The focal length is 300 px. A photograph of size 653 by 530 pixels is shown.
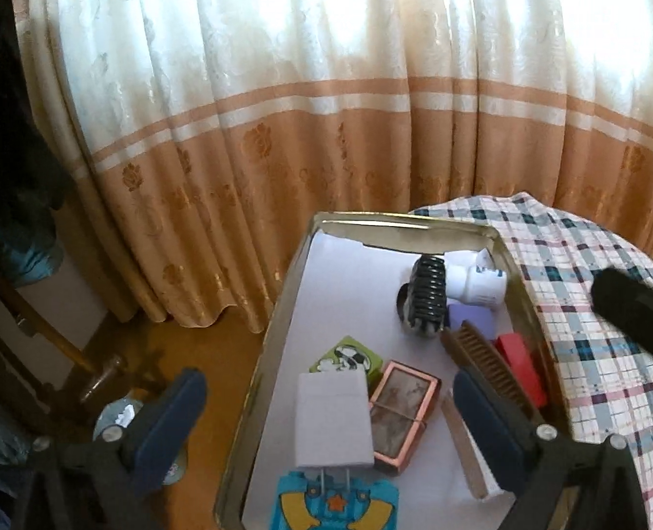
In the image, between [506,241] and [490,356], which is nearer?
[490,356]

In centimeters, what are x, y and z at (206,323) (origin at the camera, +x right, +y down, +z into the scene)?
(-43.9, 20.7, 101.0)

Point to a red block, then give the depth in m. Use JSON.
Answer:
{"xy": [520, 358], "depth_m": 0.167}

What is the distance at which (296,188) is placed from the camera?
0.71 meters

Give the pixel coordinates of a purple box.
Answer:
[471, 317]

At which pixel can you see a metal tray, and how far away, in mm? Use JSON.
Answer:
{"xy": [268, 336], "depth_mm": 185}

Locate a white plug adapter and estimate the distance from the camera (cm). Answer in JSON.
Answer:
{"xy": [332, 422], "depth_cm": 13.0}

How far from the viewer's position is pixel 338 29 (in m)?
0.44

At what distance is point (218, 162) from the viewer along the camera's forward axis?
64.5 cm

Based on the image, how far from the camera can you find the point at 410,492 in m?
0.14

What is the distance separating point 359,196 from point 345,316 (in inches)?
18.43

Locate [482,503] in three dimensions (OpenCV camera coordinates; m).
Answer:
(0.096, 0.144, 0.119)

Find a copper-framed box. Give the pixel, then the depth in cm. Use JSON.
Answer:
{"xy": [397, 414], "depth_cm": 16.4}

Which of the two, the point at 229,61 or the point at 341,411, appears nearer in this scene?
the point at 341,411

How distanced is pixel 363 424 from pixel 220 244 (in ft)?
2.32

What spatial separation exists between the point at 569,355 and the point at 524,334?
0.228 ft

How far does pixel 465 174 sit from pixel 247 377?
2.744 ft

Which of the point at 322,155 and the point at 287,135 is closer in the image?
the point at 322,155

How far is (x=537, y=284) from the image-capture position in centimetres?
26.7

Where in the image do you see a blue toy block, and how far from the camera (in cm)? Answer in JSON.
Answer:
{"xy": [334, 519], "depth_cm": 10.5}

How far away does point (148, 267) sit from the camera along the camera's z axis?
0.85m

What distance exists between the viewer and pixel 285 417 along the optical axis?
18.1 cm

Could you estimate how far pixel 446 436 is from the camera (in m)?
0.16
